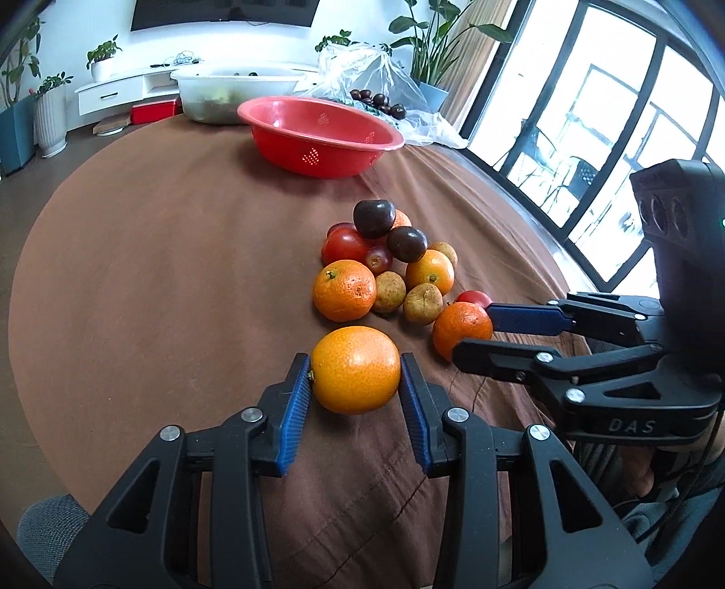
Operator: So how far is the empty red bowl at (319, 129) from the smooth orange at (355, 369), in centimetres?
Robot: 36 cm
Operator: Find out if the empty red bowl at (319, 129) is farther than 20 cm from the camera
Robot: yes
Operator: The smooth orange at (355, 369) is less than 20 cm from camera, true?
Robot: yes
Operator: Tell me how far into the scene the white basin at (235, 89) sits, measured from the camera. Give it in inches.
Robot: 11 in
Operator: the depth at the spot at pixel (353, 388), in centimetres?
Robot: 10 cm
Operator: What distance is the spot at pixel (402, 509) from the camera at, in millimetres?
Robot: 103 mm
